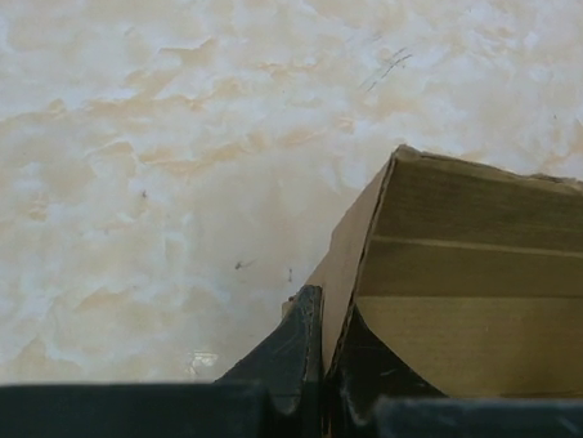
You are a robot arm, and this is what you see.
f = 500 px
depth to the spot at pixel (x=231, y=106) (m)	0.253
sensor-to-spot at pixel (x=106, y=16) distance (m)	0.259
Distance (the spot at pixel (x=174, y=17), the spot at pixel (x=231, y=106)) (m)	0.057
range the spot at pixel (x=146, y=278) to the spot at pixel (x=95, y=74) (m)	0.104
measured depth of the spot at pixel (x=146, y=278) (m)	0.224
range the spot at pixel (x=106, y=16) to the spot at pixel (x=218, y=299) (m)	0.154
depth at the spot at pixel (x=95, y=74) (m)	0.249
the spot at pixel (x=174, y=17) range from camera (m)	0.264
